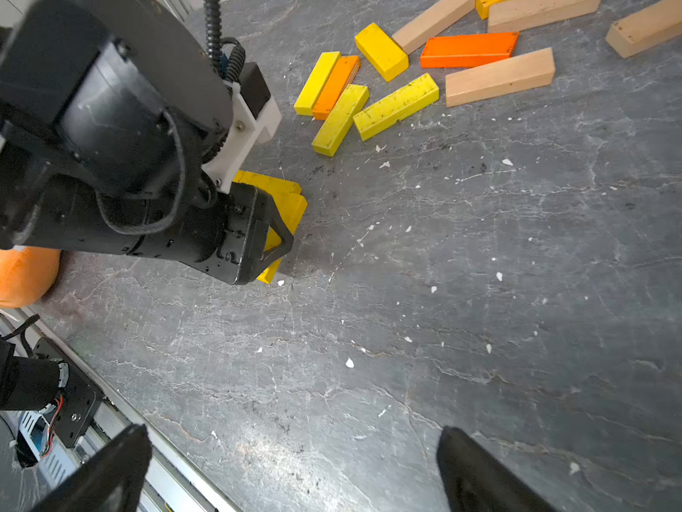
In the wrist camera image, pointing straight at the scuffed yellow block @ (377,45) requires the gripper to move up.
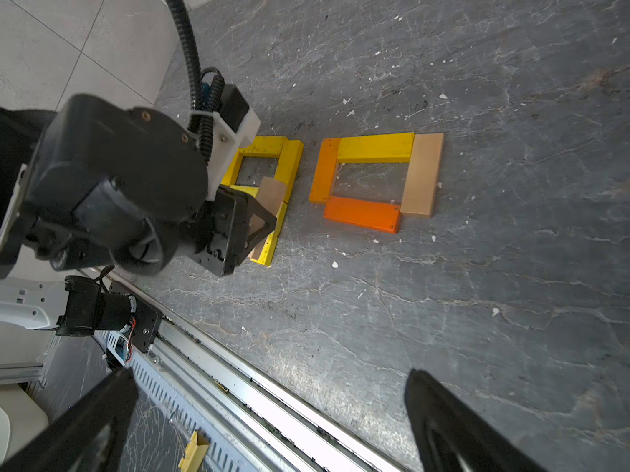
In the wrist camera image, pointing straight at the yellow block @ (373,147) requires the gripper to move up.
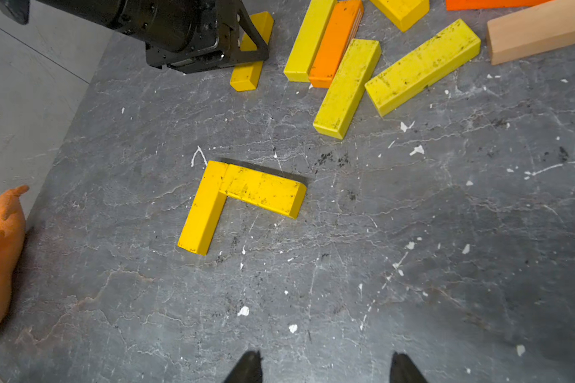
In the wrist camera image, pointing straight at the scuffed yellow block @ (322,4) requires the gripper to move up.
